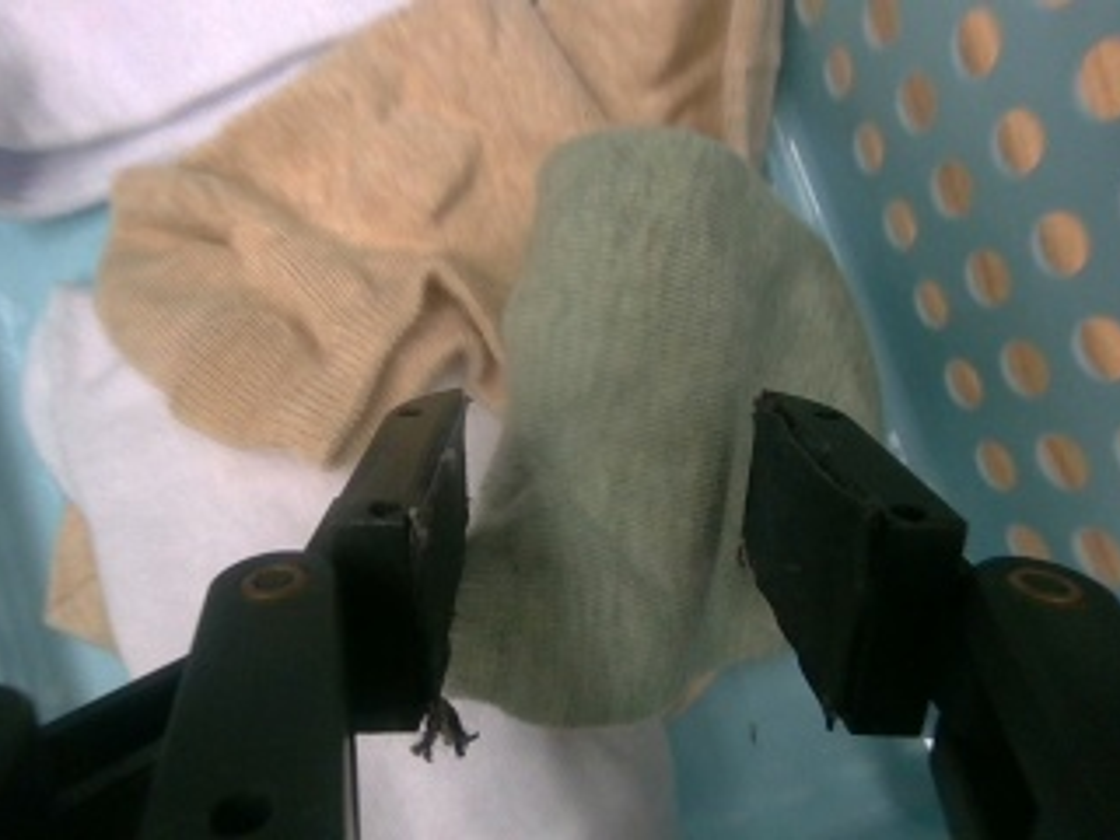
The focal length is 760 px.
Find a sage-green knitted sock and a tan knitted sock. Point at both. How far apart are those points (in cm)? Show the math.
Sage-green knitted sock: at (680, 309), depth: about 10.1 cm
Tan knitted sock: at (309, 264), depth: about 13.6 cm
Offset across the image: about 6.1 cm
Depth offset = 13.6 - 10.1 = 3.5 cm
Distance = sqrt(offset across the image^2 + depth offset^2) = sqrt(6.1^2 + 3.5^2) = 7.0 cm
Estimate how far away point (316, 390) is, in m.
0.123
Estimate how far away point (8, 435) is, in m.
0.153
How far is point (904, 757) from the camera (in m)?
0.143
